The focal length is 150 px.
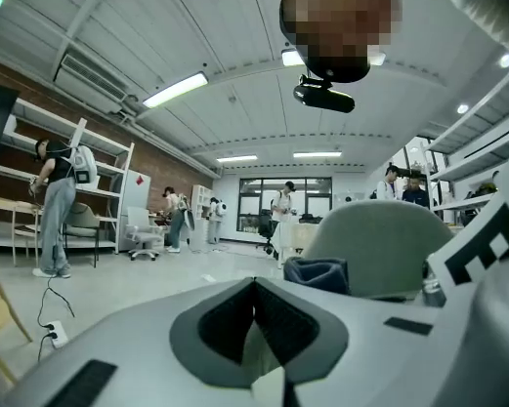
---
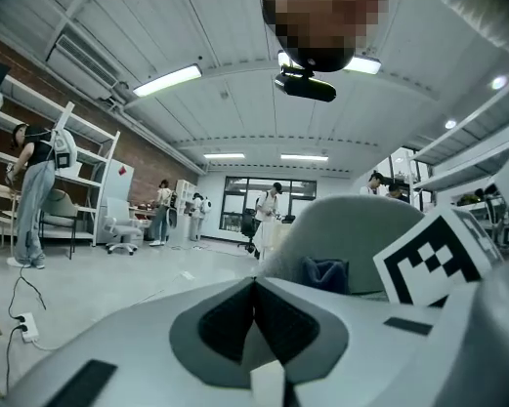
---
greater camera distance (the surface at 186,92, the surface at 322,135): surface at 322,135
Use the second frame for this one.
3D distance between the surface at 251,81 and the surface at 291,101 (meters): 0.78
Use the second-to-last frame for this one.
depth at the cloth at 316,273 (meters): 0.14
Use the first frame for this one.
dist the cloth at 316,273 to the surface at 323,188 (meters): 5.09
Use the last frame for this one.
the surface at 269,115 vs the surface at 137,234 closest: surface at 137,234
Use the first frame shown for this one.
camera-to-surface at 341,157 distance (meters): 4.12
